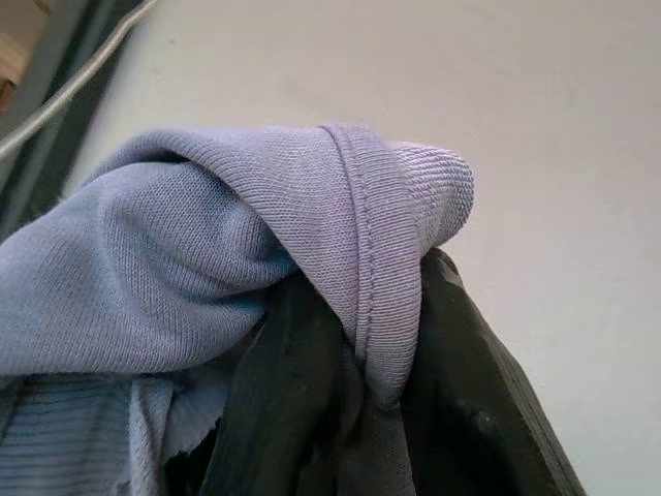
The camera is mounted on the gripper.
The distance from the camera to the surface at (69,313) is 2.7 inches.
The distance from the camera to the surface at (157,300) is 2.8 inches.
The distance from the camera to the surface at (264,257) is 2.8 inches.
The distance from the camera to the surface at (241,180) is 2.7 inches.
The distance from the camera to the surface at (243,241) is 2.8 inches.
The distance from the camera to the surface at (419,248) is 2.7 inches.
